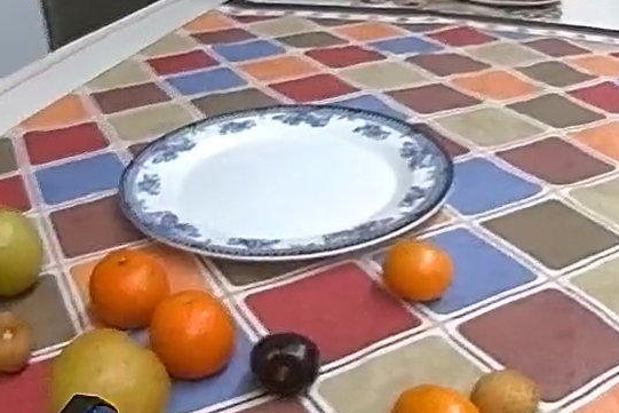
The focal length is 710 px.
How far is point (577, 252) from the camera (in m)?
0.397
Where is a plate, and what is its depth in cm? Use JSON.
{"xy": [274, 181], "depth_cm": 45.6}
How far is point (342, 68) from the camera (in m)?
0.677
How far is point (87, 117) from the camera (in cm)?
55.9
